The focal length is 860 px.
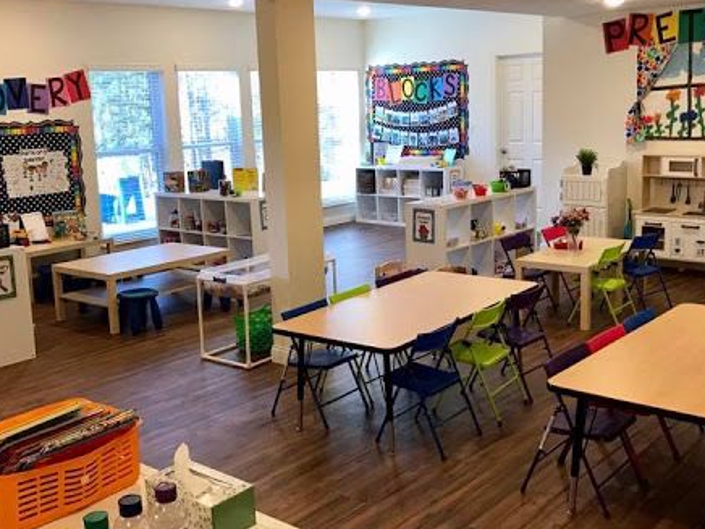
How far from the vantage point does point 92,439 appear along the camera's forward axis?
2188 mm

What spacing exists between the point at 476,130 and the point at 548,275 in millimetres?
4217

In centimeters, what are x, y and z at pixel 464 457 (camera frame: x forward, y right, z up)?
(479, 62, -107)

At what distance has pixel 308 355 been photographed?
5506 millimetres

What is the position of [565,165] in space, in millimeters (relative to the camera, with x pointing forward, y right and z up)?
(10274, 2546, 1183)

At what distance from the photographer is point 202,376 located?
6.34 metres

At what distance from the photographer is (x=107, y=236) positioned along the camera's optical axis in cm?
1048

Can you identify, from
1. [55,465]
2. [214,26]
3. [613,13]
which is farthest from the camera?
[214,26]

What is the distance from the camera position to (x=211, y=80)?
451 inches

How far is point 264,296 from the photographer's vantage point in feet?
28.7

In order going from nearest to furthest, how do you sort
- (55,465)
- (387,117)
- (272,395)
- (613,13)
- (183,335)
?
(55,465)
(272,395)
(183,335)
(613,13)
(387,117)

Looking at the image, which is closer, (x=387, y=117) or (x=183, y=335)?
(x=183, y=335)

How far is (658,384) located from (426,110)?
9527 mm

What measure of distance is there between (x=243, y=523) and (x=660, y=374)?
2505mm

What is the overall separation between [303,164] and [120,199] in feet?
16.6

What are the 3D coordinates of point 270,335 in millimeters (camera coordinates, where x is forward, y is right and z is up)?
(6704, -640, -556)

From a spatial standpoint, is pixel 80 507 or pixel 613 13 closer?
pixel 80 507

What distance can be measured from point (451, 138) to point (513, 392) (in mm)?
7357

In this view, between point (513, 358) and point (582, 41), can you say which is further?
point (582, 41)

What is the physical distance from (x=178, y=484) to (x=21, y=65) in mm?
8308

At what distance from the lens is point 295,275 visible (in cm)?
647

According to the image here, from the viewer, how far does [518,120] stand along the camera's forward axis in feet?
39.5

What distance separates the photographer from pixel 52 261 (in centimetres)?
944
